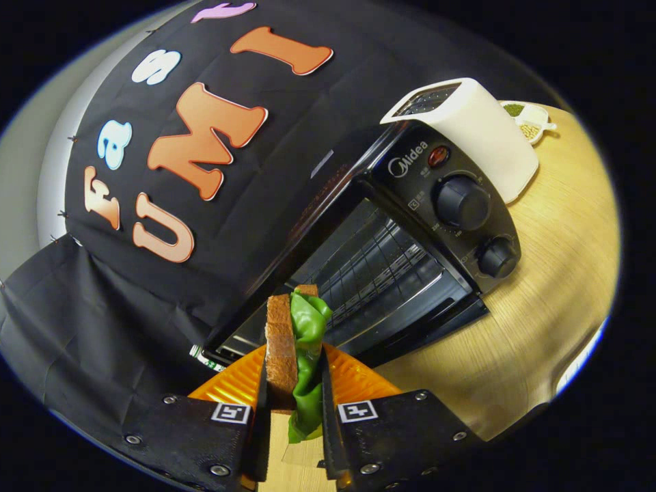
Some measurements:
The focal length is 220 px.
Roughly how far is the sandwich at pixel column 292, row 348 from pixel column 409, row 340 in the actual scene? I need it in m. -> 0.151 m.
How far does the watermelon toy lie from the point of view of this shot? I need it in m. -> I don't see a watermelon toy.
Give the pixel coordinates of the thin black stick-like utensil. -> I can't see the thin black stick-like utensil here.
